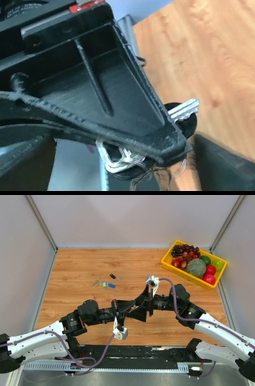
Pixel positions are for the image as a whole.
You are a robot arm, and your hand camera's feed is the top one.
### Test item: indicate whether the black-headed key at x=183, y=110 is located left or right of the gripper.
(A) right
(B) left
A

### How far back from the lens is the black-headed key at x=183, y=110?
(A) 12.3 centimeters
(B) 7.2 centimeters
A

